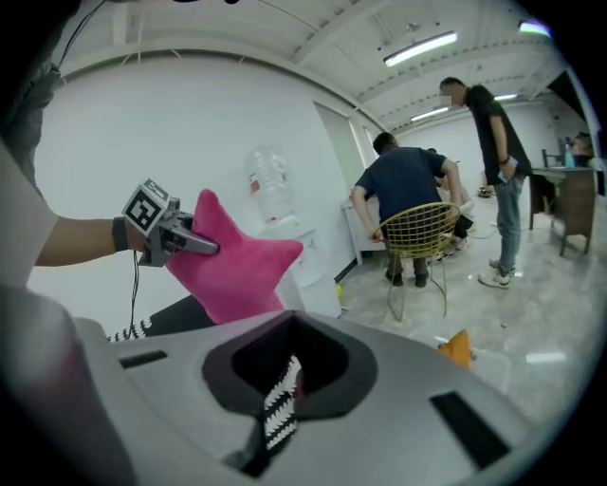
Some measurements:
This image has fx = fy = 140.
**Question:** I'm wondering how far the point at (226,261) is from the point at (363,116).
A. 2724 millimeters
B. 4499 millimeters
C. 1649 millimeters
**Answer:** B

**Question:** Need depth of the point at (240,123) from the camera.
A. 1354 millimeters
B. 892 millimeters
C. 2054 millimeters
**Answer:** B

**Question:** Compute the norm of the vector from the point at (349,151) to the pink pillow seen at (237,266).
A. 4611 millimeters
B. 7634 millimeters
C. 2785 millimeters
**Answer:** C

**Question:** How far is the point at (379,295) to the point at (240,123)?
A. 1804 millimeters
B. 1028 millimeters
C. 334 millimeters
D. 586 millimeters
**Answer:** A

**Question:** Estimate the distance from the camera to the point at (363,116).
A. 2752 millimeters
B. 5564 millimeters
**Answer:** A

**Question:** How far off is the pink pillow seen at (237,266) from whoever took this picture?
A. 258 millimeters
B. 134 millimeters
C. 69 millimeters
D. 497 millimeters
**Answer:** A

